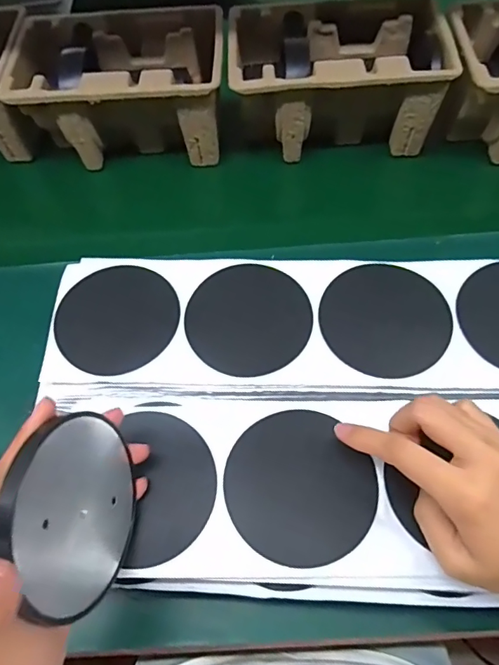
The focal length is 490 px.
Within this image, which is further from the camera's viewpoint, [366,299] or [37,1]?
[37,1]

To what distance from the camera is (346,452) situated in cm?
31.6

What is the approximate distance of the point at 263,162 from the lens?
618 mm

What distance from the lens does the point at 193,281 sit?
386mm

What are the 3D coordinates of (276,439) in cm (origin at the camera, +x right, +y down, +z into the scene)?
(1.8, 7.1, 32.1)

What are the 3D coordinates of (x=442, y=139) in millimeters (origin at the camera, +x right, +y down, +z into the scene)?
(228, -227, 577)

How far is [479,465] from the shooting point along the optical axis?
0.24 metres

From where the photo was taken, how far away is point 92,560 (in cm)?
32.5

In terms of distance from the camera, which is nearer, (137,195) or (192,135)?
(192,135)

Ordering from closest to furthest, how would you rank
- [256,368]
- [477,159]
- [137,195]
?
[256,368] → [477,159] → [137,195]

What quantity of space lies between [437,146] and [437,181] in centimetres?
4.0

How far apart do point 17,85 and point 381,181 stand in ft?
1.38

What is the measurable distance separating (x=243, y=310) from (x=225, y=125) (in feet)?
1.07

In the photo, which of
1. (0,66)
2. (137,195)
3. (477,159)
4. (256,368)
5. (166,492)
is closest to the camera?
(166,492)

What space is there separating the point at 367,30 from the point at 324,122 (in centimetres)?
12.0

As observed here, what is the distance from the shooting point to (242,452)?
1.036 feet

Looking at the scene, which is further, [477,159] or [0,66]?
[477,159]

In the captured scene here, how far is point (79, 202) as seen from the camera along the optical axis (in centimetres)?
62.1

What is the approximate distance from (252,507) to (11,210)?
20.75 inches

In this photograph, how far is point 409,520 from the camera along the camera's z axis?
11.22 inches

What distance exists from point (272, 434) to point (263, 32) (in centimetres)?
45.7

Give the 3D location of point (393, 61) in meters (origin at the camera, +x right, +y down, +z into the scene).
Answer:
(0.143, -0.268, 0.487)

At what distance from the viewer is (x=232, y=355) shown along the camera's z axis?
13.92 inches
